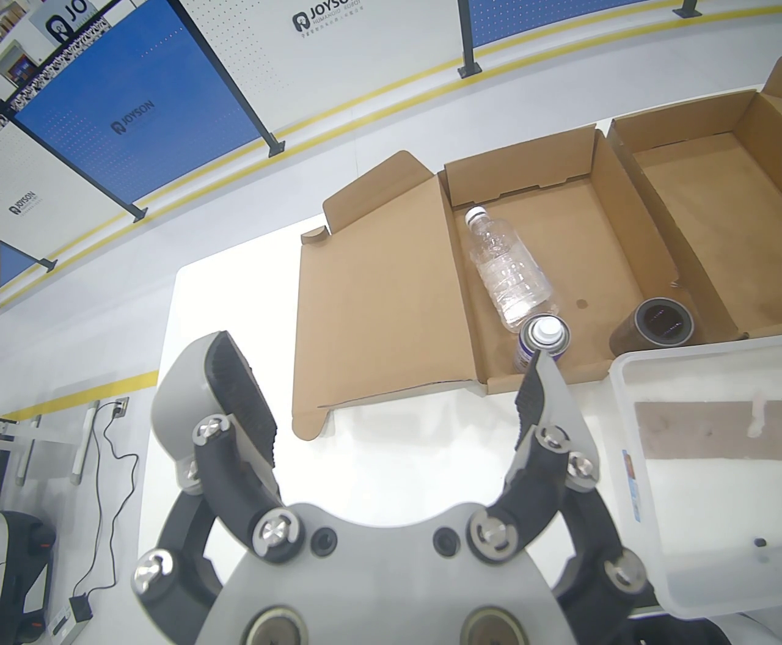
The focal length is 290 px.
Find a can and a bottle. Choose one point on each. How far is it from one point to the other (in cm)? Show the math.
Can: pixel (544, 332), depth ≈ 25.9 cm
Bottle: pixel (517, 285), depth ≈ 33.7 cm
Gap in the image plane ≈ 5.6 cm
Depth gap = 33.7 − 25.9 = 7.8 cm
Straight-line distance = √(gap in the image plane² + depth gap²) = √(5.6² + 7.8²) = 9.6 cm
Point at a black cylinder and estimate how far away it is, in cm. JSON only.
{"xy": [658, 323], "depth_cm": 27.4}
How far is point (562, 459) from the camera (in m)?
0.076
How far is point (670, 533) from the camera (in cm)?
25.8
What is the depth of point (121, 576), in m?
1.170
